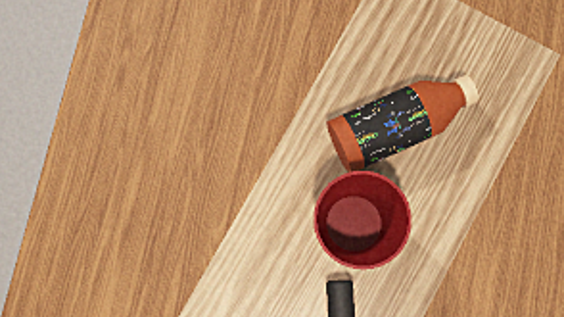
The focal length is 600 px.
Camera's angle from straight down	9 deg
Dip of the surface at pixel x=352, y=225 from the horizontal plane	0 deg
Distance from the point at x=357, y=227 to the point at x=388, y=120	11.6 cm
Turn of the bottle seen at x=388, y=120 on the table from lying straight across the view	24 deg
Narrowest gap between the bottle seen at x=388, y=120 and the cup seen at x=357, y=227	1.3 cm
